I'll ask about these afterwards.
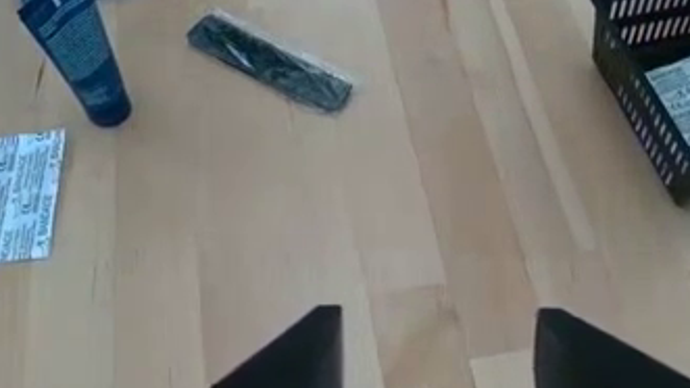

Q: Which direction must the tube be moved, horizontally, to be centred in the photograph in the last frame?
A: Right
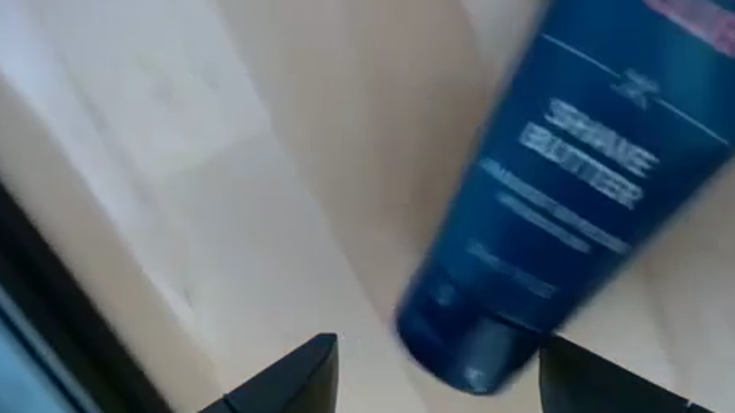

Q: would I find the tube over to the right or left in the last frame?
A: Right
